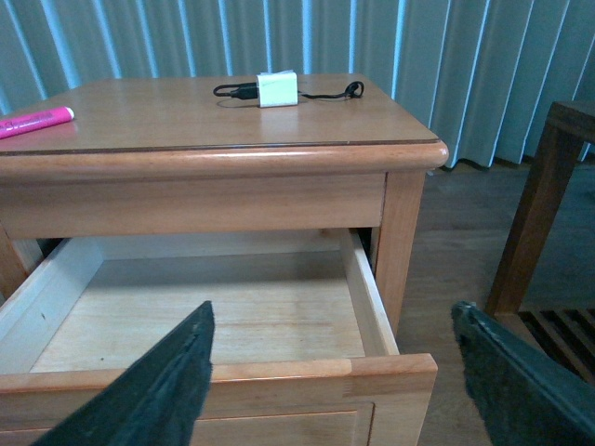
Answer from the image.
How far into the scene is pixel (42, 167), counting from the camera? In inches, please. 12.4 inches
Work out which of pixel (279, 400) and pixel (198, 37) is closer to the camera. pixel (279, 400)
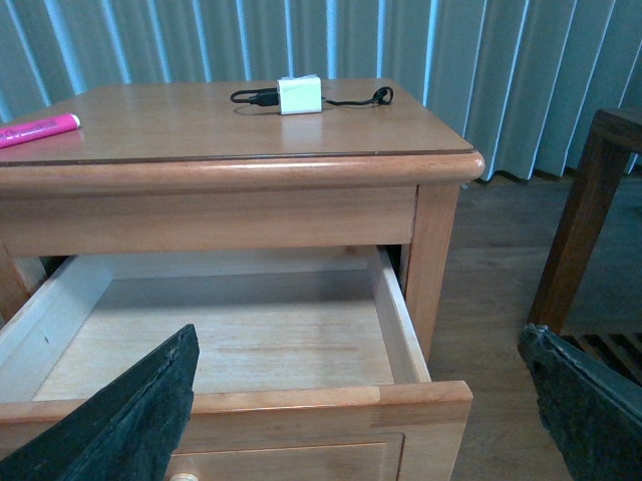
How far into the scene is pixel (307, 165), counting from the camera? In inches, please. 12.7 inches
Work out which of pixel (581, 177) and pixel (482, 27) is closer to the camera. pixel (581, 177)
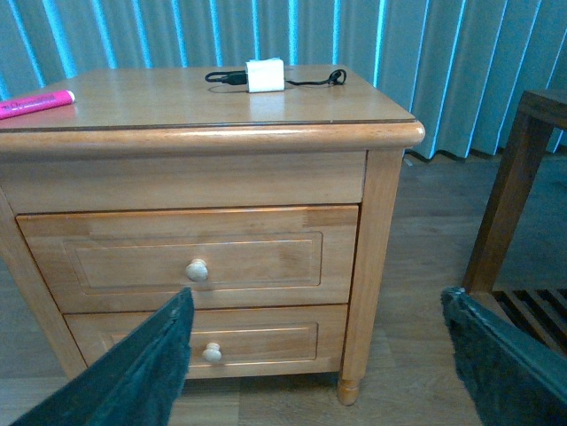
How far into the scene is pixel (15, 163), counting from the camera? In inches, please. 13.4 inches
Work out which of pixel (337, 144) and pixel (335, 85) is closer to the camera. pixel (337, 144)
